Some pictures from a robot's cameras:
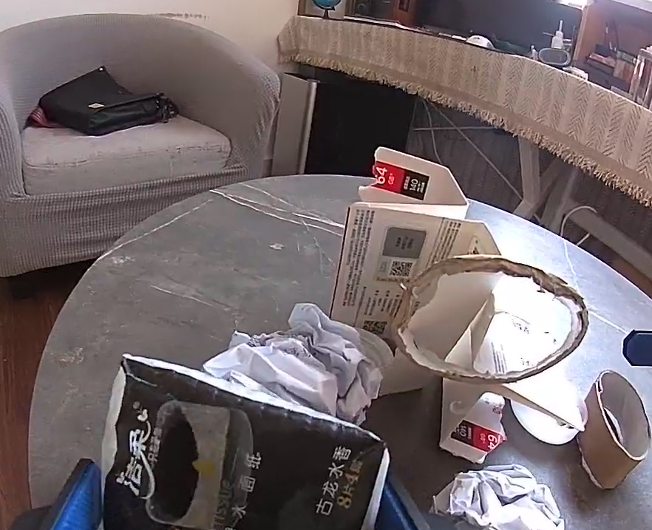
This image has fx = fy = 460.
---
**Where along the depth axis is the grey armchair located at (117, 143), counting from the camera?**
906 millimetres.

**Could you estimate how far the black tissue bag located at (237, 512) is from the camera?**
87 millimetres.

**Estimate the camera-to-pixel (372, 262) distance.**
169 millimetres.

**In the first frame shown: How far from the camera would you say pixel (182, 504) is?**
87 millimetres.

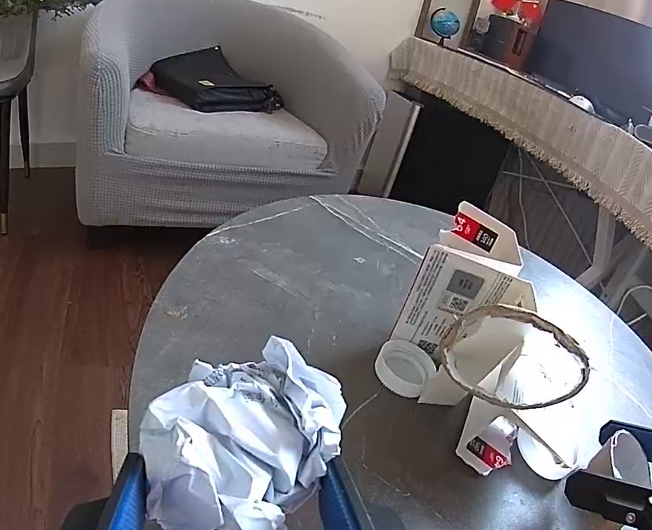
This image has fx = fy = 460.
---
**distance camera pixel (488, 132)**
1601 millimetres.

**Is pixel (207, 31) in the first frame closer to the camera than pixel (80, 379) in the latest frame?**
No.

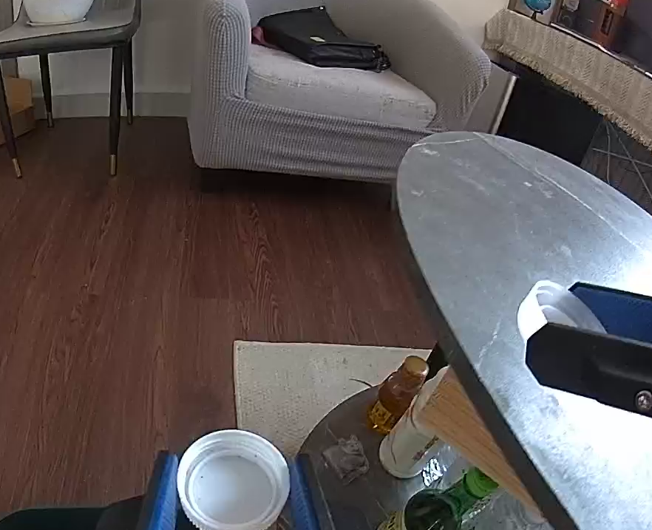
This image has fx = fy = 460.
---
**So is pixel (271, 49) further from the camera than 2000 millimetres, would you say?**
No.

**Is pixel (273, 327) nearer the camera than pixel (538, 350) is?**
No.

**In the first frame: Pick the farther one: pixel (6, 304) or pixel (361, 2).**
Pixel (361, 2).

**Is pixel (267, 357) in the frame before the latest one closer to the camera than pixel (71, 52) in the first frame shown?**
Yes.

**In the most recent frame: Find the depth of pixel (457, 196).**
275 millimetres.

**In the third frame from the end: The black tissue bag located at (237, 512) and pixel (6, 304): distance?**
1113 millimetres.

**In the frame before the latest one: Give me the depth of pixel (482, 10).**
1576 millimetres.

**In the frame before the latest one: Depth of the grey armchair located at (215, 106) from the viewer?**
1081 millimetres.

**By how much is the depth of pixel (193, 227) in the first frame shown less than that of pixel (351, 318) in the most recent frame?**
663 millimetres.

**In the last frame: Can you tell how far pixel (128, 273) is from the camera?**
884 millimetres.

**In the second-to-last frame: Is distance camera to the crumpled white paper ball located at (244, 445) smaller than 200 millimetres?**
Yes.

